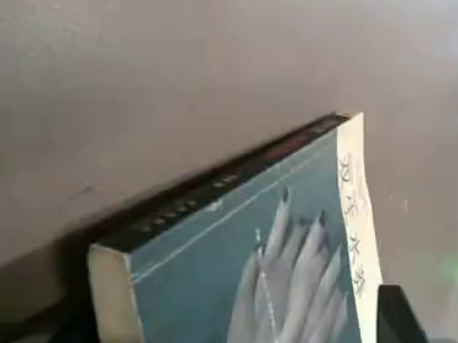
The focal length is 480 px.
With respect to the gripper tips, the lateral displacement of the book at (236, 293) is 0.2 inches left.
